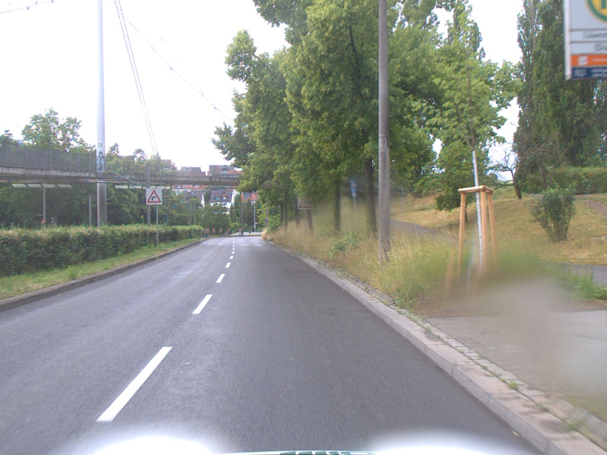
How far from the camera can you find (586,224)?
24.2 m

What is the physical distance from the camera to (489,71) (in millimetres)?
10885

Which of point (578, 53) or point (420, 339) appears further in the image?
point (420, 339)

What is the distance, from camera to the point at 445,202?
35507mm

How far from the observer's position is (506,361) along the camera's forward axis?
638 cm

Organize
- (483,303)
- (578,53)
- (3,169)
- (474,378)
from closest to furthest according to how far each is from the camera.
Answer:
(578,53) → (474,378) → (483,303) → (3,169)

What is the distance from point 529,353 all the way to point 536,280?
5101mm

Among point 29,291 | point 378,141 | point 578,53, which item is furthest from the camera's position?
point 378,141

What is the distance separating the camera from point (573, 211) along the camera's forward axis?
27.2 meters

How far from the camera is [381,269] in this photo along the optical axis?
14.1 metres

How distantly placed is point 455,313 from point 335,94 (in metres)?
9.13

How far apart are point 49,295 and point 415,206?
42628 millimetres

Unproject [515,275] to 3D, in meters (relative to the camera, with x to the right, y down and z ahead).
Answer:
(4.19, 0.90, 12.16)

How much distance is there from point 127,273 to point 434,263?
32.6 feet

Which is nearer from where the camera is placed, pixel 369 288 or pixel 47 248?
pixel 369 288

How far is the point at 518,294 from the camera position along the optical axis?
10.8 meters

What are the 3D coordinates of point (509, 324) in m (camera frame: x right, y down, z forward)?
(2.85, 1.28, 8.52)

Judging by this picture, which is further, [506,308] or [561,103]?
[561,103]

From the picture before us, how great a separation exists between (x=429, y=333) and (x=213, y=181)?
46199 millimetres

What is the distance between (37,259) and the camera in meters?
18.1

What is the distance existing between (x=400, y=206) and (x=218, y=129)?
20.0 meters

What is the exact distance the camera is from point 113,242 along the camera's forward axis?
90.4 feet

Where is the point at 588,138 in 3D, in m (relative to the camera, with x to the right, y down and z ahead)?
(21.92, -6.49, 47.22)
